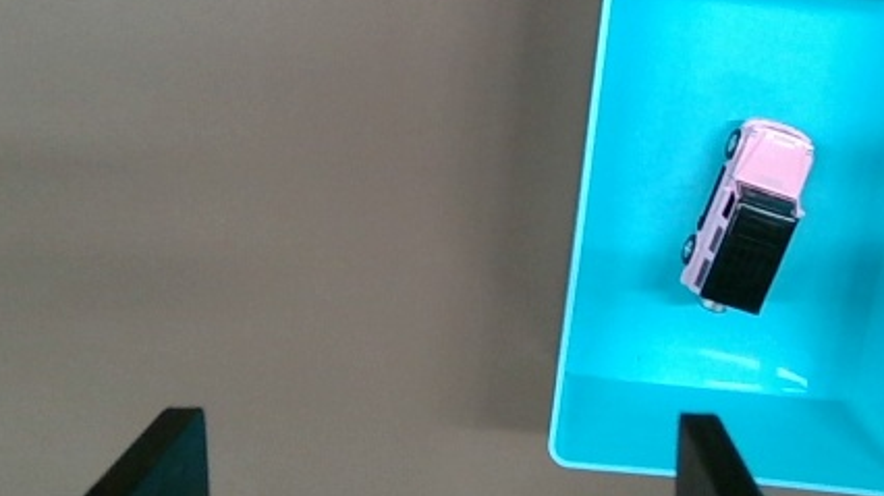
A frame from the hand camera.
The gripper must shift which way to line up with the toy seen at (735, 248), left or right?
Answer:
Right.
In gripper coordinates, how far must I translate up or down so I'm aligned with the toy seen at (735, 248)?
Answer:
Down 2.0 in.
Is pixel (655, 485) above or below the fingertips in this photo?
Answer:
Below.
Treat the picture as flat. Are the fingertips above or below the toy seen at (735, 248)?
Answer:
Below.
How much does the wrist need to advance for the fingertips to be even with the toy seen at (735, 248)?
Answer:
13.7 in.
